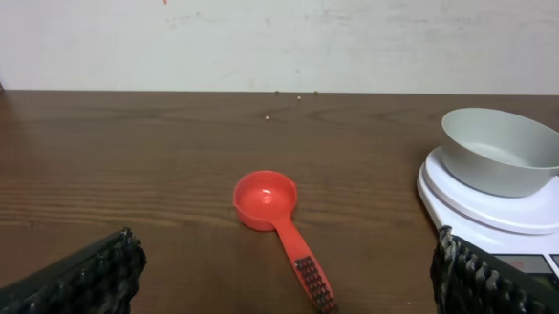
With pixel x increasing to the right, is the bowl near <507, 153>'s x-coordinate minus the image centre's x positive or negative? positive
If you had to point to where the bowl near <507, 153> isn't, would you point left or right of centre? left
